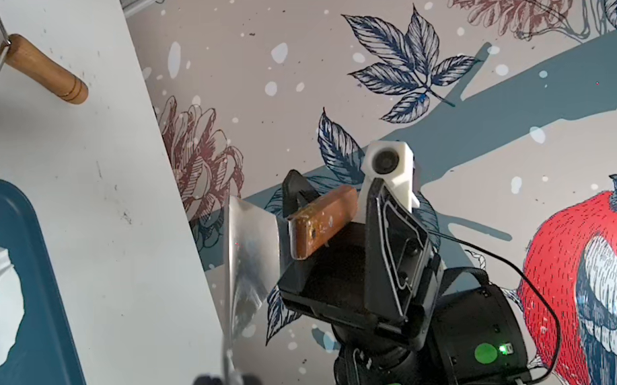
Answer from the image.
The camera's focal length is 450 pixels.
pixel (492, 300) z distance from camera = 0.379 metres
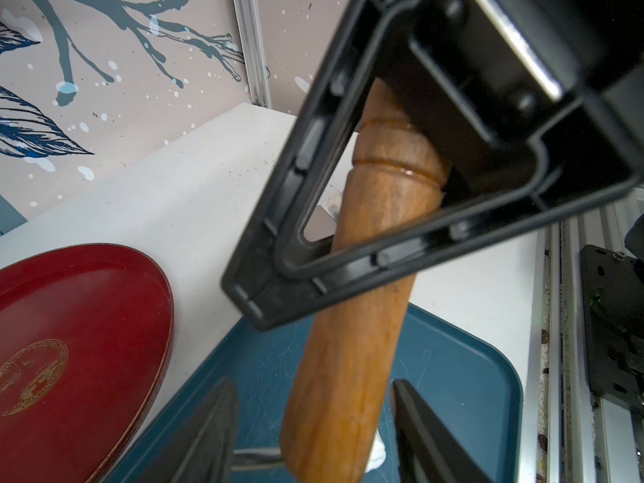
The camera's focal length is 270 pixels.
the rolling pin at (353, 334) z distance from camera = 0.069 metres
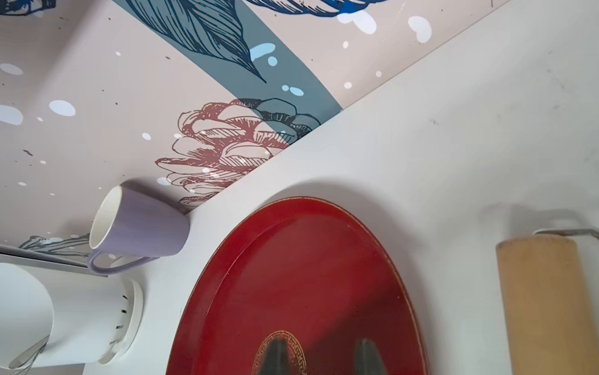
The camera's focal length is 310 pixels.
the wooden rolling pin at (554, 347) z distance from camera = 0.132 metres
